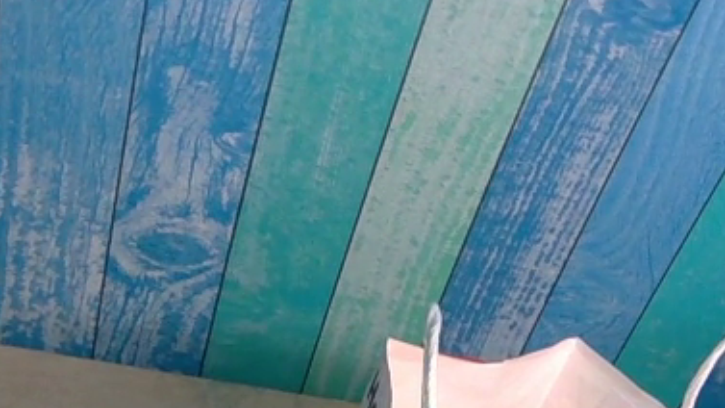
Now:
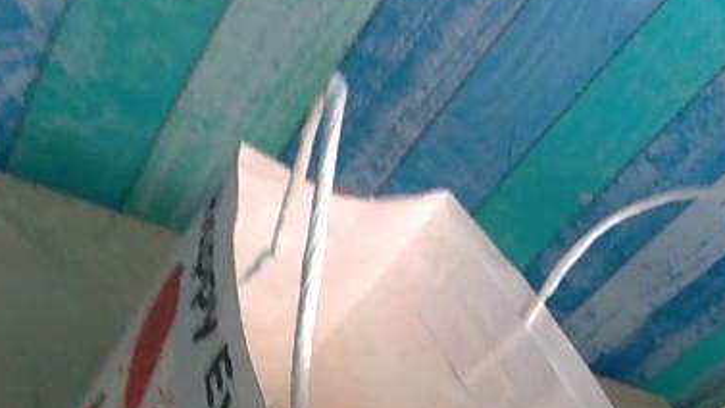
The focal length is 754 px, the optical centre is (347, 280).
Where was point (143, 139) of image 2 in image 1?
[312, 327]
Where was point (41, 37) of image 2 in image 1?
[218, 262]
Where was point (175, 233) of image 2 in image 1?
[353, 405]
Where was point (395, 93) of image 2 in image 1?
[526, 241]
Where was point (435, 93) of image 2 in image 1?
[564, 233]
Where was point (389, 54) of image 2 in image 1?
[512, 210]
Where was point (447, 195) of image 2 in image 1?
[576, 340]
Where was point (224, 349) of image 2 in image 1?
out of view
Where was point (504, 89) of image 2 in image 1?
[629, 216]
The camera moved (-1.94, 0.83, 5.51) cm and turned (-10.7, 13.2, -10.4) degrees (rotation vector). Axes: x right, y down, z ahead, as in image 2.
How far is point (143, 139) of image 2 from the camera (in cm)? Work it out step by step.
Match in image 1: (312, 327)
Lens distortion: small
Corrected for the turn = (312, 327) rotated by (10.7, -13.2, 10.4) degrees = (137, 161)
Parallax in y = 161 - 139 = 22 px
Pixels from centre = 161 - 280 = -119 px
Depth = (focal length * move down - pixels from centre * move ahead) / parallax = (754 * 0.83 - (-119) * 5.51) / 22 = (625.82 - (-655.69)) / 22 = 1281.51 / 22 = 58.3 cm
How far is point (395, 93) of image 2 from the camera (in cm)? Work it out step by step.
Match in image 1: (526, 241)
Lens distortion: small
Corrected for the turn = (526, 241) rotated by (10.7, -13.2, 10.4) degrees = (368, 118)
Parallax in x = 368 - 395 = -27 px
Pixels from centre = 368 - 347 = 21 px
Depth = (focal length * move right - pixels from centre * move ahead) / parallax = (754 * (-1.94) - 21 * 5.51) / (-27) = (-1462.76 - 115.71) / (-27) = -1578.47 / (-27) = 58.5 cm
